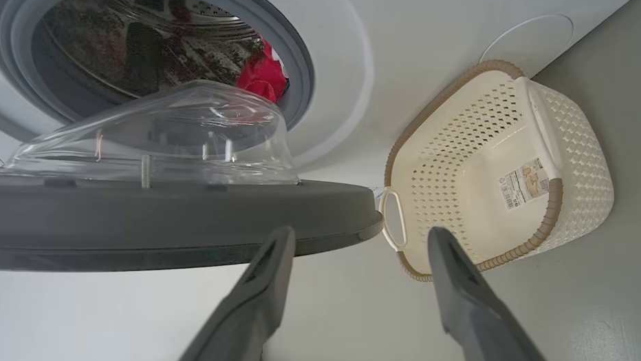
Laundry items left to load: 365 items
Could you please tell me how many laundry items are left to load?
There are 365 items left to load.
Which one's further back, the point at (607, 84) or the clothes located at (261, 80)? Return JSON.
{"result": "clothes located at (261, 80)"}
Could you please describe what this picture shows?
A gripper's two dark fingers are in front of a front-loading washing machine with its door open and laundry inside, next to an empty cream basket with a label in it.
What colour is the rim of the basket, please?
Brown
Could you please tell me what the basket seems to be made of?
Woven-look plastic
